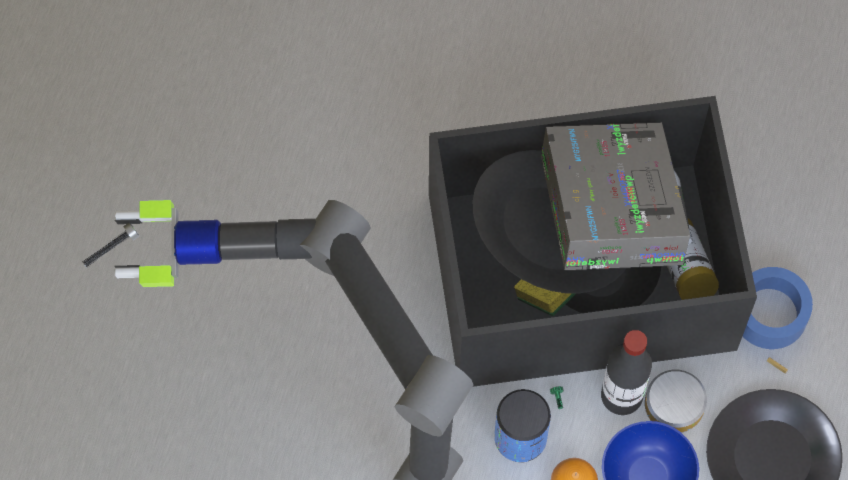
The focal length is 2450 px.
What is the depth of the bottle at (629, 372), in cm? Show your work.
Real size ≈ 5.8 cm
Opposite edges: (606, 367), (648, 377)
Apparent size = √((648 − 606)² + (377 − 367)²) = 43 px
Distance = focal length × real size ÷ apparent size = 2450 × 5.8 ÷ 43 = 330.5 cm
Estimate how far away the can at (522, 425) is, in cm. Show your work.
Real size ≈ 7.2 cm
Opposite edges: (495, 423), (548, 428)
Apparent size = √((548 − 495)² + (428 − 423)²) = 53 px
Distance = focal length × real size ÷ apparent size = 2450 × 7.2 ÷ 53 = 332.8 cm
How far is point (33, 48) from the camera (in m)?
3.66
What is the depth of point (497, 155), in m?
3.45
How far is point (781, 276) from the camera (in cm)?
347.9
